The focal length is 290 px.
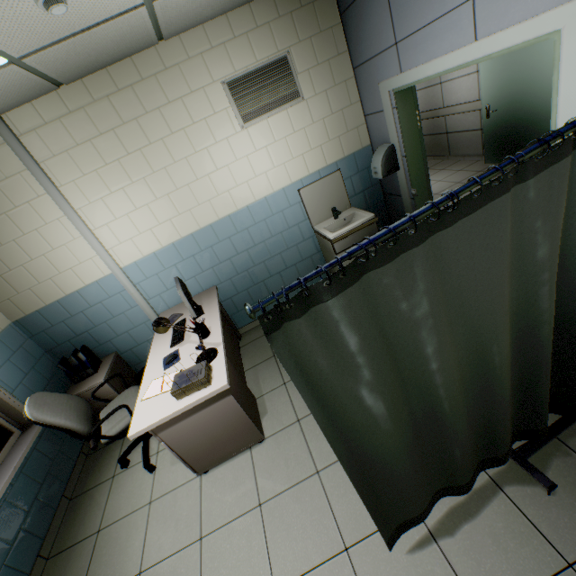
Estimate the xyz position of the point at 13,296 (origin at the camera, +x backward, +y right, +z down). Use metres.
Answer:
(-3.25, -3.10, 0.10)

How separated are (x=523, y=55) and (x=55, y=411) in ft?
24.3

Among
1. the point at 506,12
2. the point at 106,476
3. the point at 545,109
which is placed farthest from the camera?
the point at 545,109

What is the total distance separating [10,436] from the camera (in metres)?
2.86

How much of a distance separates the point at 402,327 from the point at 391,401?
32 centimetres

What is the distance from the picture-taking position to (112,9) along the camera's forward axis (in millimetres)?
1918

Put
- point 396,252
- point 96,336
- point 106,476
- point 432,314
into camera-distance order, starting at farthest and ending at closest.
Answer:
point 96,336 > point 106,476 > point 432,314 > point 396,252

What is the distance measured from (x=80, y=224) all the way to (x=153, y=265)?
833mm

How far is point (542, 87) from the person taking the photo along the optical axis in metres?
4.33

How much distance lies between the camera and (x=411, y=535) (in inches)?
67.8

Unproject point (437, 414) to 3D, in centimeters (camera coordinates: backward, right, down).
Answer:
(-128, 67, 56)

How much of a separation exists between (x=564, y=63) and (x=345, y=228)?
206cm

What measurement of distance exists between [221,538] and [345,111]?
430cm

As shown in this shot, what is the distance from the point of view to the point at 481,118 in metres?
5.32

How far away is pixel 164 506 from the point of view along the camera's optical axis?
250 centimetres

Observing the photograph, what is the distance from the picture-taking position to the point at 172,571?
207 cm

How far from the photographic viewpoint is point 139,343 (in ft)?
12.7

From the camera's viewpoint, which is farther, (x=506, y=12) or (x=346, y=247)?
(x=346, y=247)

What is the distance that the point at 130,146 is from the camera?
2986mm

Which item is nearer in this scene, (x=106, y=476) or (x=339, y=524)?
(x=339, y=524)

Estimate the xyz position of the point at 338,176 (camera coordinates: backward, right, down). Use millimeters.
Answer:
(-3680, 650, -1420)

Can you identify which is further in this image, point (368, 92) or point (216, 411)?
point (368, 92)

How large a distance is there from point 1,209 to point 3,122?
822 millimetres
